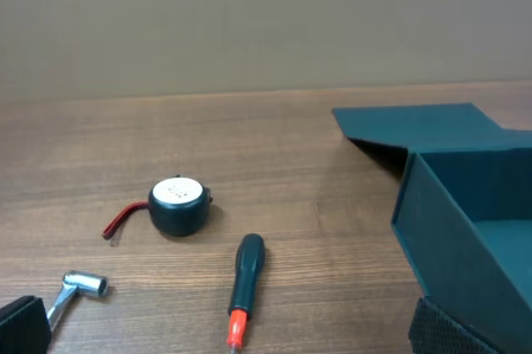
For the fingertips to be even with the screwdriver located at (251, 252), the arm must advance 180 mm.
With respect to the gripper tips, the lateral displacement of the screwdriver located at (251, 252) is 15 mm right.
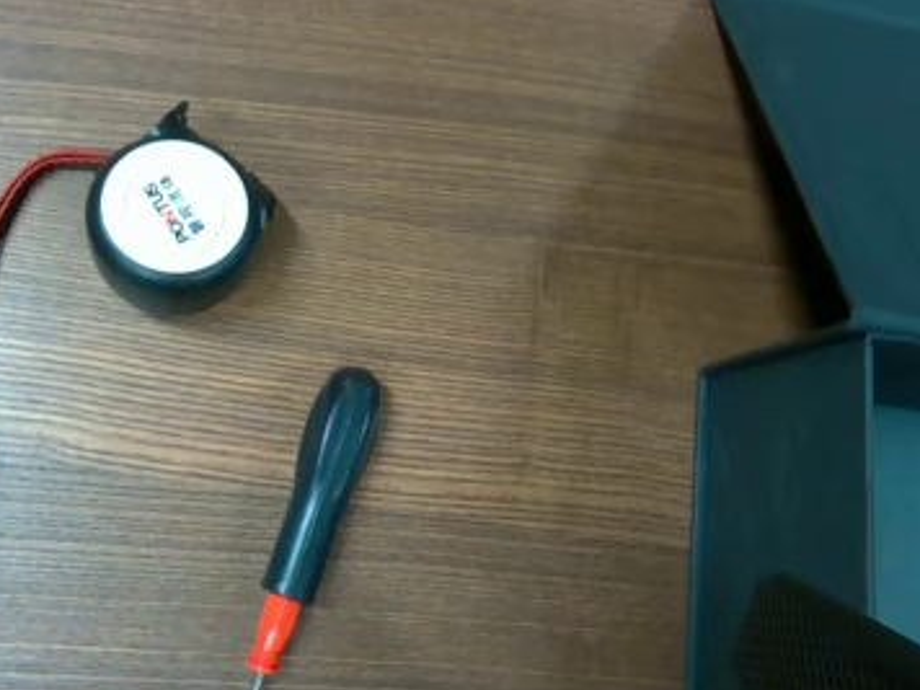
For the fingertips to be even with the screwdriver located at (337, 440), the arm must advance 152 mm.
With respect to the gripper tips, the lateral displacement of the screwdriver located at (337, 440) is 3 mm left.
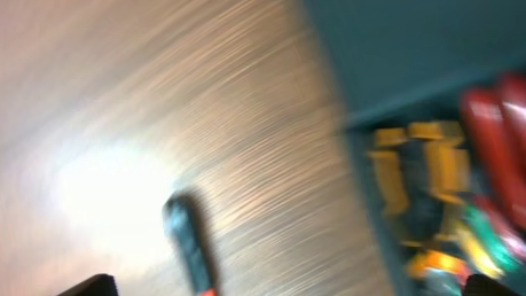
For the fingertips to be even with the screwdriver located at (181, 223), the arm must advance 153 mm.
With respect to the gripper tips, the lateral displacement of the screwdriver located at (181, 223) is 81 mm left.
